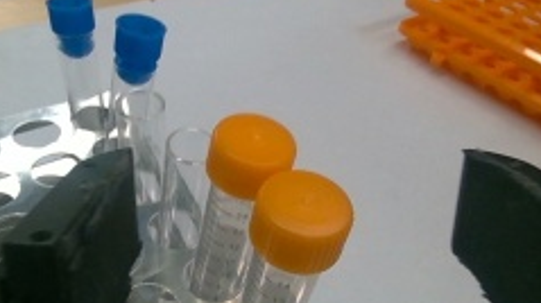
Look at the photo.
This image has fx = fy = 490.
Turn the photo upside down with a half-turn. Is the orange-capped tube @ <302, 222> then to the right or left of the blue cap @ <139, 44>?
left
Suppose someone stood far beyond both objects, looking straight back toward the camera. Which would be farther from them, the orange-capped tube @ <302, 222> or the blue cap @ <139, 44>?
the orange-capped tube
Would the orange-capped tube @ <302, 222> need a longer hook than the blue cap @ <139, 44> to pull it in to the camera?
no
To make space for a caption beside the blue cap @ <139, 44>, away from the orange-capped tube @ <302, 222>, should the image be padded on the left or right edge?
left
